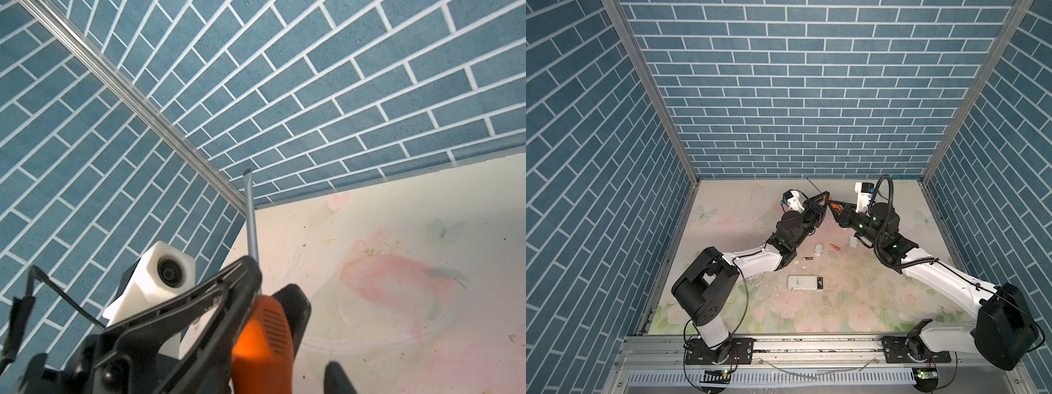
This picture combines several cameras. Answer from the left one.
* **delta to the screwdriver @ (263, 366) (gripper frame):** 2 millimetres left / 5 millimetres up / 1 millimetre forward
